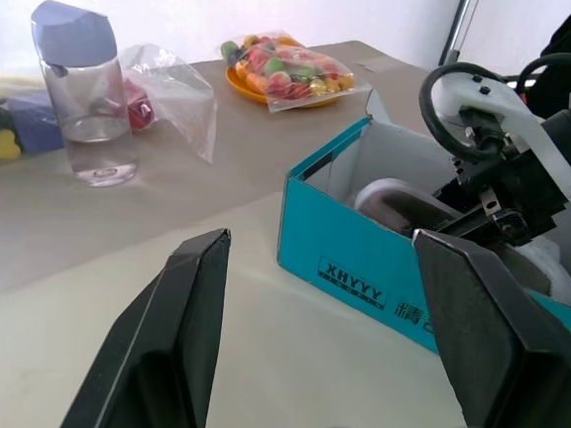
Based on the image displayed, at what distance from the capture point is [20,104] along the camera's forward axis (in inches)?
13.71

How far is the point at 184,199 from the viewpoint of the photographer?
38.3 cm

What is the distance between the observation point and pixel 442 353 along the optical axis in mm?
84

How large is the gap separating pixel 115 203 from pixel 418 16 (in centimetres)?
88.9

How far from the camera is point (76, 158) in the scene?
35.7 centimetres

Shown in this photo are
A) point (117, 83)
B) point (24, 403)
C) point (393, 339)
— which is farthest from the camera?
point (117, 83)

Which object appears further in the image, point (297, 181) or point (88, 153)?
point (88, 153)

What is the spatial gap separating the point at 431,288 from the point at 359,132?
0.863ft

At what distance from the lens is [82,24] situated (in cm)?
27.3

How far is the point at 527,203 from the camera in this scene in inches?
8.69

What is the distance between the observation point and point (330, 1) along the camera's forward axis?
31.00 inches

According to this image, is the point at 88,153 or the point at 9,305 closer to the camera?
the point at 9,305

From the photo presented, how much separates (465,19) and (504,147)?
110.7 cm

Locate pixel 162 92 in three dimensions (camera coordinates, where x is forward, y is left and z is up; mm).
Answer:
(388, 122, 120)

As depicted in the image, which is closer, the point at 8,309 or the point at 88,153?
the point at 8,309

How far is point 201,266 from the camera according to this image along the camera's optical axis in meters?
0.07

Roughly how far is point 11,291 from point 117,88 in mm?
181

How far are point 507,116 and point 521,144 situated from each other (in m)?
0.02

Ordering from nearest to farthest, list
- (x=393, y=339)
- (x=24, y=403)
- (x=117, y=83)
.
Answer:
(x=24, y=403)
(x=393, y=339)
(x=117, y=83)

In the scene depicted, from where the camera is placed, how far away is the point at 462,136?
0.23m

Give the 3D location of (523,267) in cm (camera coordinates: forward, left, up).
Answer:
(24.0, -15.0, -3.4)

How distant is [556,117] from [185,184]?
316 millimetres

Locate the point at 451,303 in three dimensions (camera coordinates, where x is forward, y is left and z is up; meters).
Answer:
(0.080, -0.035, -0.019)
